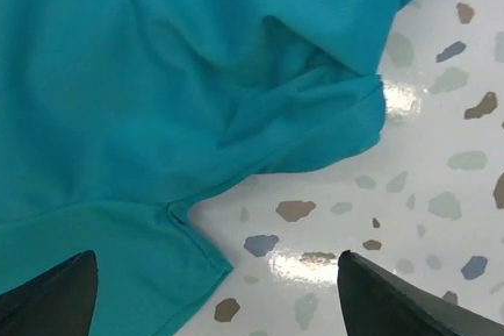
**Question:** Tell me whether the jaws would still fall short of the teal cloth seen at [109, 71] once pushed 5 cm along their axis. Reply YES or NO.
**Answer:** YES.

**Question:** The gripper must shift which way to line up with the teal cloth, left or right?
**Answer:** Left.

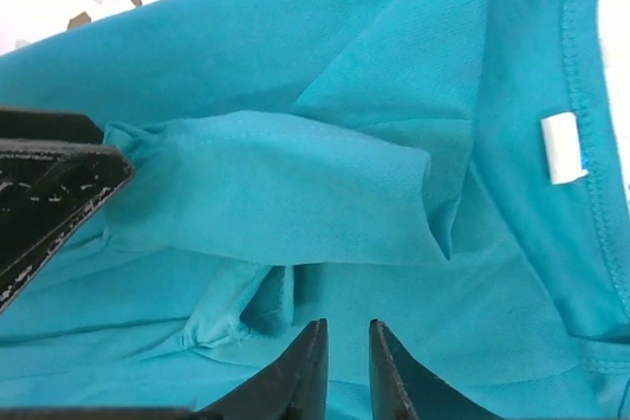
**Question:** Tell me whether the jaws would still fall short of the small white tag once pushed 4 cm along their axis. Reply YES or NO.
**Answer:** YES.

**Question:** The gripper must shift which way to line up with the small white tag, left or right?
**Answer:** Right.

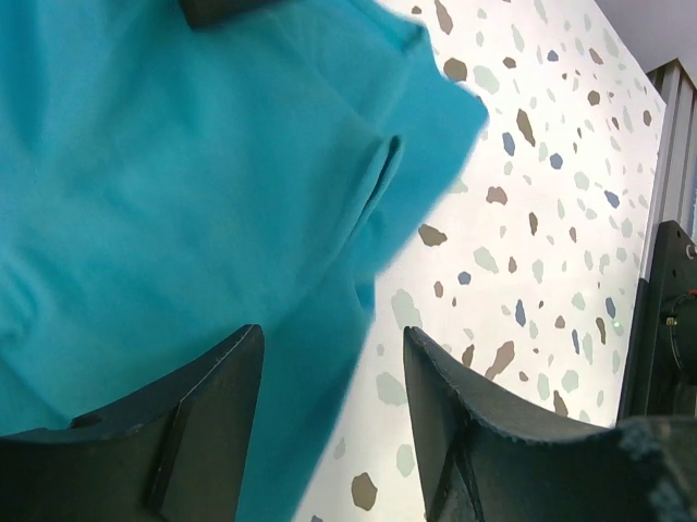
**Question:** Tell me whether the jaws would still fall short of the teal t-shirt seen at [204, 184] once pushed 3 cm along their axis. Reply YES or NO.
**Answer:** YES.

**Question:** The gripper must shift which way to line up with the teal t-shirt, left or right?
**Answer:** Left.

